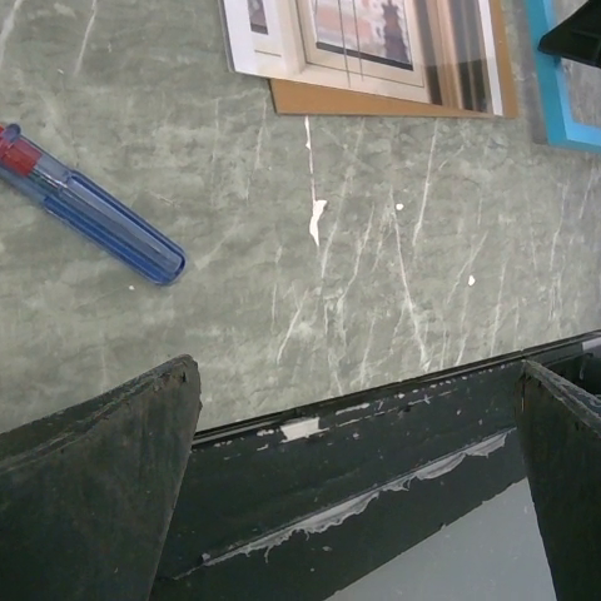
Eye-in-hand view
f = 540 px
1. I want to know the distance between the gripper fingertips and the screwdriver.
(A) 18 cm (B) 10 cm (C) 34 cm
(A) 18 cm
